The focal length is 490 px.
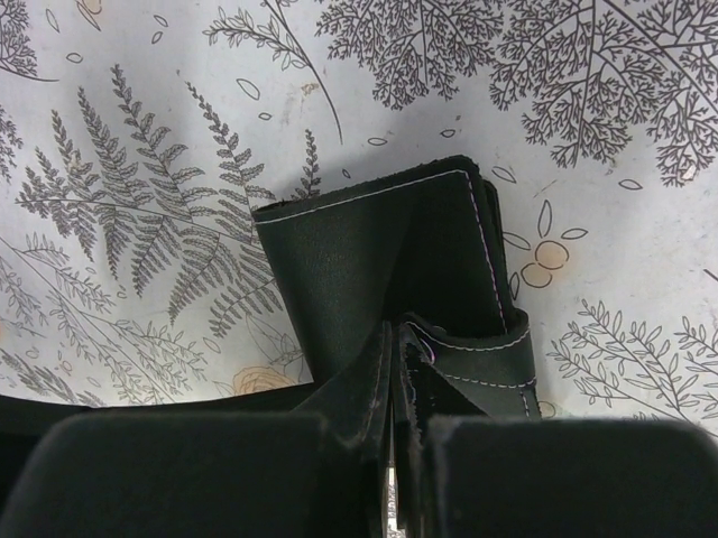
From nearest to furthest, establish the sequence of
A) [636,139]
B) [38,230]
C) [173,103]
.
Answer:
1. [636,139]
2. [173,103]
3. [38,230]

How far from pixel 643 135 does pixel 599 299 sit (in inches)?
1.90

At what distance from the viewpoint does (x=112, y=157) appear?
0.605 ft

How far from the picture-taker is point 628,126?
0.116 m

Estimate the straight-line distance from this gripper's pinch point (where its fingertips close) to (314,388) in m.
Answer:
0.052

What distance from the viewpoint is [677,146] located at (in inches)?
4.50

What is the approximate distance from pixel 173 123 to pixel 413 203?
90 mm

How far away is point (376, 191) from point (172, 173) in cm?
8.1

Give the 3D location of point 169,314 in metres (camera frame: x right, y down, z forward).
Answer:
(-0.079, 0.019, 0.211)

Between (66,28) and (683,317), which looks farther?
(66,28)

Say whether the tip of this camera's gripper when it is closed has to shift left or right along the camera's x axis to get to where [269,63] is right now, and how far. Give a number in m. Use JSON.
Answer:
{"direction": "left", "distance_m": 0.037}

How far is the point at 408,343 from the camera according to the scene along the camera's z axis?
0.123 metres

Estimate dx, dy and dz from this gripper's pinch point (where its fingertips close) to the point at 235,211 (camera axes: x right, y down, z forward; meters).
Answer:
(-0.054, -0.040, 0.026)

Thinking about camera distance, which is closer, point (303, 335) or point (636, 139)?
point (636, 139)

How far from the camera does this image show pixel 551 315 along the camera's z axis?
0.479 feet

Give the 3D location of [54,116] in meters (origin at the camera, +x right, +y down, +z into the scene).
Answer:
(-0.111, -0.056, 0.186)

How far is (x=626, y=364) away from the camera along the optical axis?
0.472 ft

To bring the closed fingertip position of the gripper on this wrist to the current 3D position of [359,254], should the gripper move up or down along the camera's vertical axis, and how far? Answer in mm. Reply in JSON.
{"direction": "up", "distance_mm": 24}

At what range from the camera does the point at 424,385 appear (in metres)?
0.094

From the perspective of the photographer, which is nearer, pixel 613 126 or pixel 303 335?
pixel 613 126

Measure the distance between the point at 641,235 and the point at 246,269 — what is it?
132 millimetres

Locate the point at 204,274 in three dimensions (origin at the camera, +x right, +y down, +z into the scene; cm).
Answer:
(-5.9, 0.2, 19.3)

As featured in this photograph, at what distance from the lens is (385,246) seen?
143 millimetres

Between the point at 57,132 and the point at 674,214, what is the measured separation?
210mm

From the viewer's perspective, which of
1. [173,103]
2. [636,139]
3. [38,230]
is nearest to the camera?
[636,139]

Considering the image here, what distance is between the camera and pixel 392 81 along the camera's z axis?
13.4 cm

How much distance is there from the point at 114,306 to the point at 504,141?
181 millimetres
